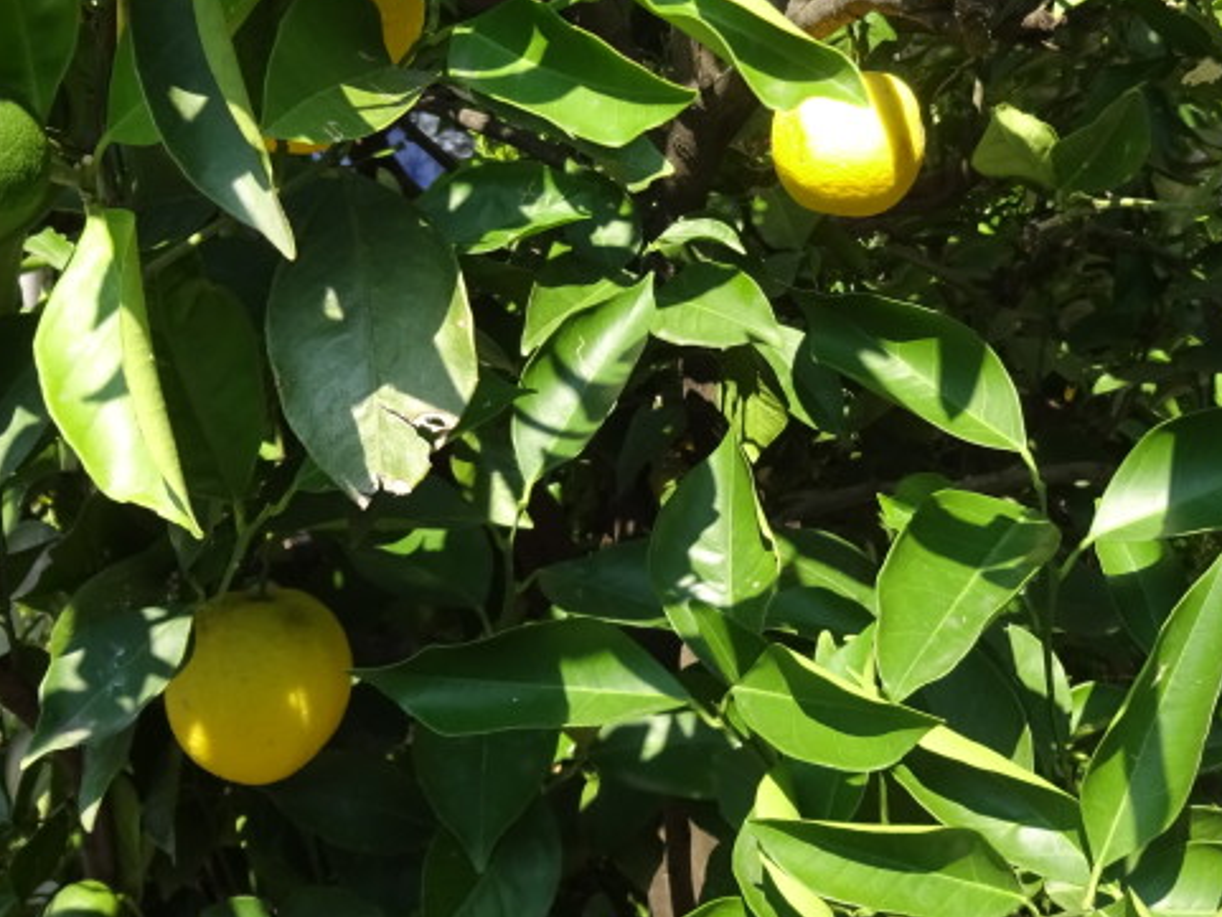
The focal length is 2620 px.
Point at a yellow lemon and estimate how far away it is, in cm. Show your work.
Location: (260, 687)
Opposite edges: (209, 770), (311, 598)
Apparent span = √((311 − 209)² + (770 − 598)²) = 200 px
Actual span ≈ 7.4 cm
Depth = focal length × actual span / apparent span = 2620 × 7.4 / 200 = 96.9 cm
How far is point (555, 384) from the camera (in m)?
0.892
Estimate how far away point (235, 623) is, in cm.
96.3
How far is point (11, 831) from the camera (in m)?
1.148
